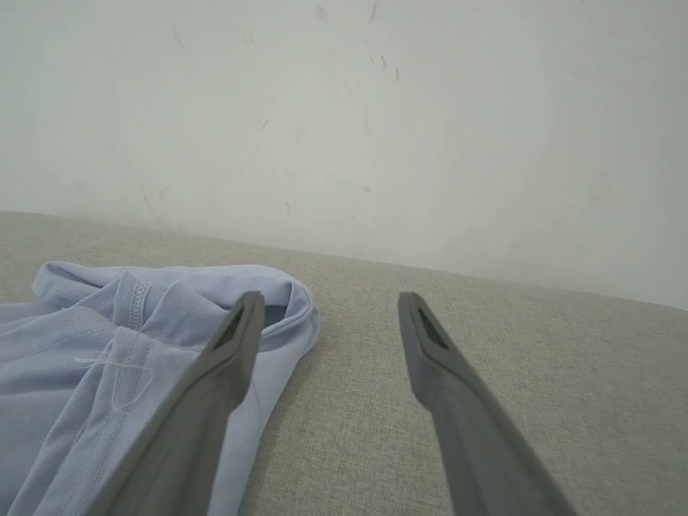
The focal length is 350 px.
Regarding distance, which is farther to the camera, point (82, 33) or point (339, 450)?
point (82, 33)

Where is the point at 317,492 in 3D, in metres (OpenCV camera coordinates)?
(-0.014, 0.123, 0.182)

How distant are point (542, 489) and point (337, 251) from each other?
1.740ft

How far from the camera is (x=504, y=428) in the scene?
65 mm

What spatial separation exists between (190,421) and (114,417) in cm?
14.6

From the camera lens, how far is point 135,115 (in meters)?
0.532

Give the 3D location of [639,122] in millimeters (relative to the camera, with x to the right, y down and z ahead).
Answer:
(341, -157, 405)

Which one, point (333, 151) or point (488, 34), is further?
point (333, 151)

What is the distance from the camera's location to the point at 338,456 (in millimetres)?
198

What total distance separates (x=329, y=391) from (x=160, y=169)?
0.509 m

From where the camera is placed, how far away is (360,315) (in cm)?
31.3

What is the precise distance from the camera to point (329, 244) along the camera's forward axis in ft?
1.900

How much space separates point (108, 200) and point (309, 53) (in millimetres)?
462

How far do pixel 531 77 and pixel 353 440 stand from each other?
16.79 inches

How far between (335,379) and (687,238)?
0.517m

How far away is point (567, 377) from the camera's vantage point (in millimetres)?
268

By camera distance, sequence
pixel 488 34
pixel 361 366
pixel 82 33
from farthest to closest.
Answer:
pixel 82 33, pixel 488 34, pixel 361 366

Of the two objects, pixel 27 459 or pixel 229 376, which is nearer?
pixel 229 376

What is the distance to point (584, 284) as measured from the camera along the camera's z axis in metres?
0.523

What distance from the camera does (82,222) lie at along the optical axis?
475 millimetres

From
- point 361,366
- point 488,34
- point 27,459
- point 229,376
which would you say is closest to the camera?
point 229,376

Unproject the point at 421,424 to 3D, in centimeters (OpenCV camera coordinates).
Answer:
(4.8, 10.4, 22.1)

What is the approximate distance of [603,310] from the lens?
0.363 metres
